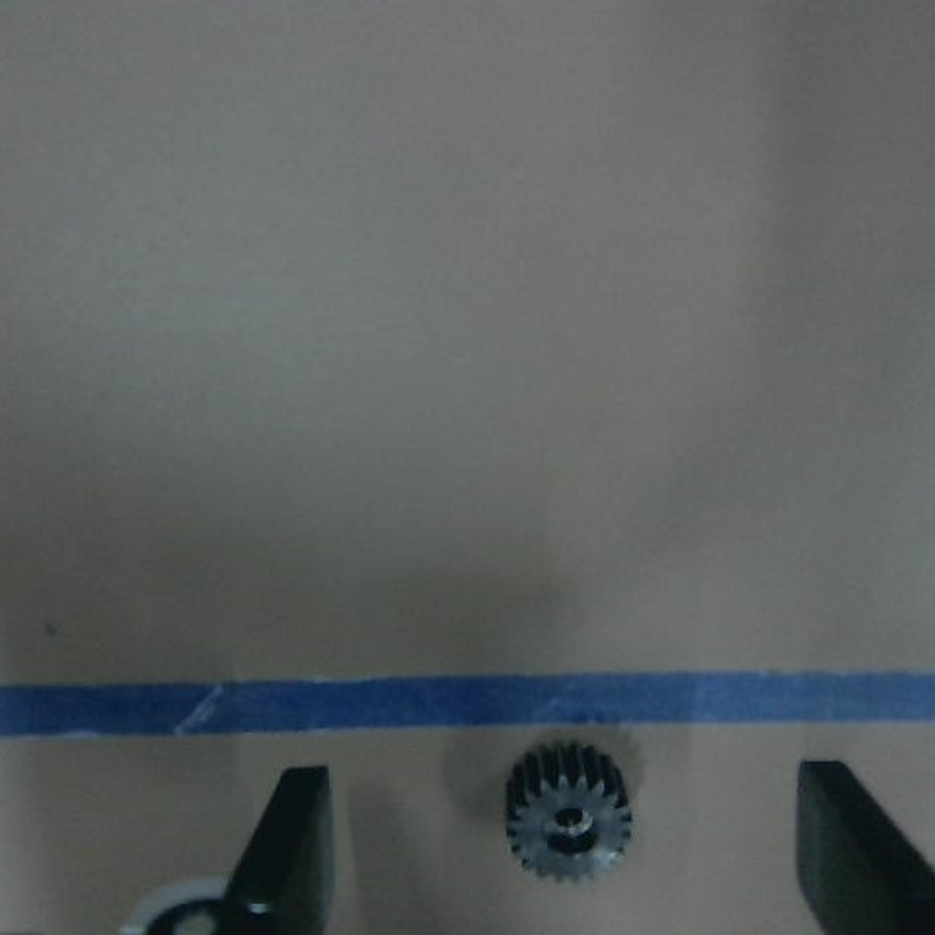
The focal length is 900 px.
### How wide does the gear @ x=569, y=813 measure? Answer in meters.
0.021 m

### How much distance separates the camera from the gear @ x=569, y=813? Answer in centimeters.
15.7 cm

